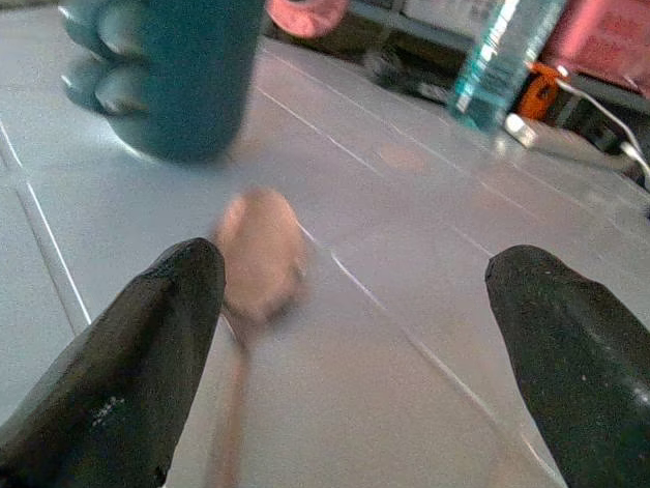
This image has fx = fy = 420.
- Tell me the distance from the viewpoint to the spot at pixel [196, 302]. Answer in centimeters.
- 8.1 cm
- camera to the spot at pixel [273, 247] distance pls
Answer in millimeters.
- 169 mm
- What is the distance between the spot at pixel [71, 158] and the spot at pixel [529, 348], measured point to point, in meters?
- 0.196 m
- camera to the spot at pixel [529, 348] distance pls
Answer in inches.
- 3.3 in
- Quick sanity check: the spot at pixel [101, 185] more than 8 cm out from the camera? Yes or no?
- Yes
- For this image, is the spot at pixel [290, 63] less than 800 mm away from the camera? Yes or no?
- Yes
